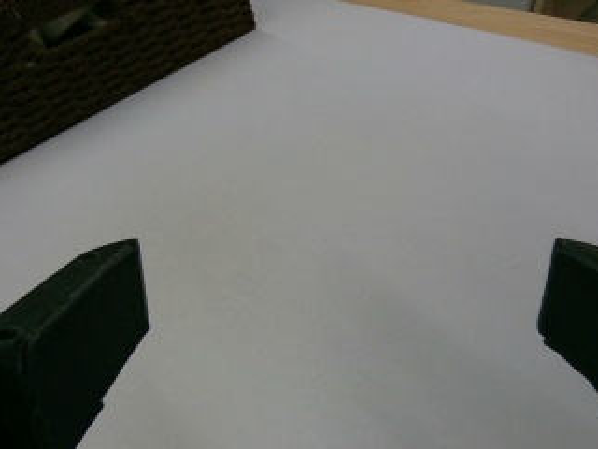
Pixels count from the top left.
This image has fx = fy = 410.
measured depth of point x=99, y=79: 0.406 m
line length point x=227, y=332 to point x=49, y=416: 0.163 m
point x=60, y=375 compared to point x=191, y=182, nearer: Point x=60, y=375
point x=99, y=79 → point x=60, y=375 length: 0.413 m
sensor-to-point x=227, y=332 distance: 0.223 m
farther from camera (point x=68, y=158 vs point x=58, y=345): Point x=68, y=158
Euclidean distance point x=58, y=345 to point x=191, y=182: 0.260 m
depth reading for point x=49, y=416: 0.063 m
